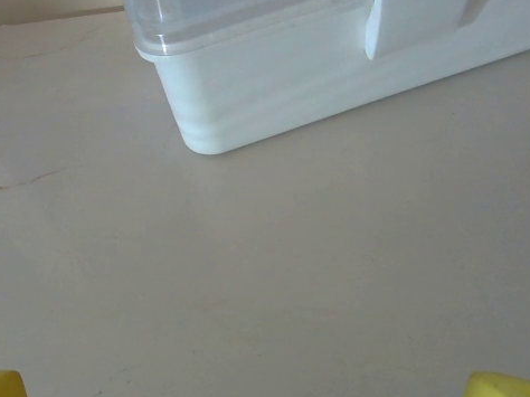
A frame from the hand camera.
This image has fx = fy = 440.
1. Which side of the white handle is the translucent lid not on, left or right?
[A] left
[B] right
[B]
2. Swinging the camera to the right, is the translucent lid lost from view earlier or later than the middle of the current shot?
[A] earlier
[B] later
[A]
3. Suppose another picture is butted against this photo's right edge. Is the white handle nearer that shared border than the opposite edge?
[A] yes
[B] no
[A]
